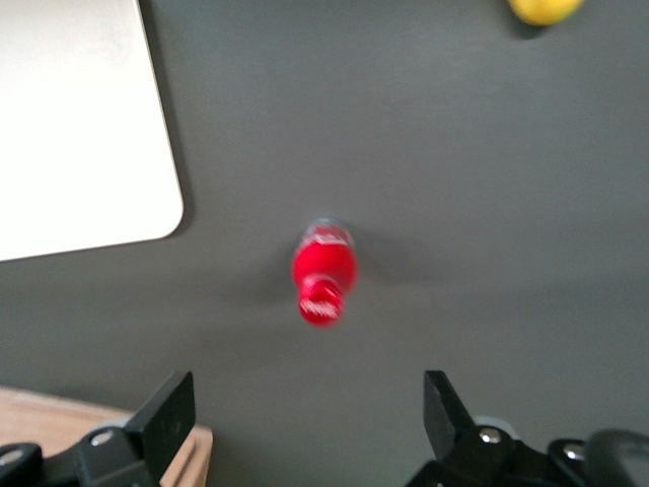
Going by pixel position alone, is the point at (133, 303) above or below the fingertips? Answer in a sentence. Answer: The point at (133, 303) appears above the fingertips in the picture.
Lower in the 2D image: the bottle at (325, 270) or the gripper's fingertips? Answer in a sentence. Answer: The gripper's fingertips are lower in the 2D image.
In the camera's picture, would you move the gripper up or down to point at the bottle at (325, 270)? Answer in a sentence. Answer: For the fingers to point right at the bottle at (325, 270), the wrist-cam view says move up.
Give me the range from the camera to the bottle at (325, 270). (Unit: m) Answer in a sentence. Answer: As far as I can tell, the bottle at (325, 270) is 0.271 metres from the camera.
